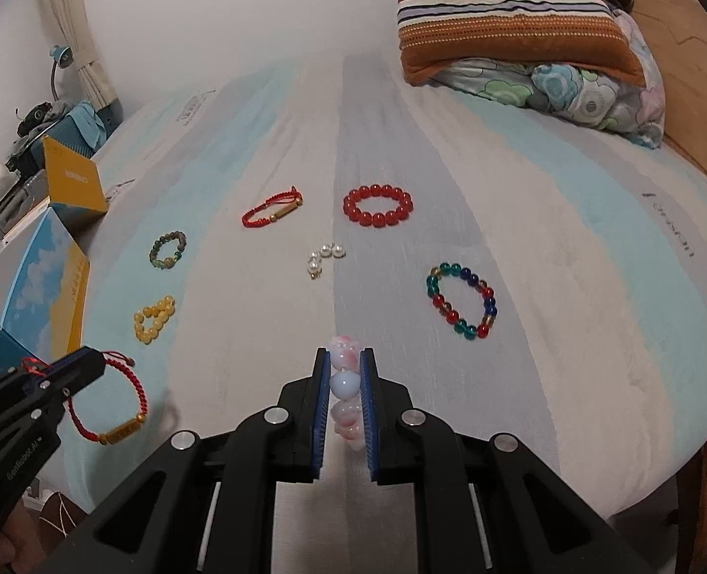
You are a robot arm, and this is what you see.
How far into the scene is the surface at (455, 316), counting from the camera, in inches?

8.7 inches

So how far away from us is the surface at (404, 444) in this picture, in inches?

2.7 inches

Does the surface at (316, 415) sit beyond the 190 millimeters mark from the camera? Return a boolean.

false

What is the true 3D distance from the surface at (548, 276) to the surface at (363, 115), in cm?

48.8 centimeters

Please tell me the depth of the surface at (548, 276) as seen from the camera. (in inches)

9.3 inches

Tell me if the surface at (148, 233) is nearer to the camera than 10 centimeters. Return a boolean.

false

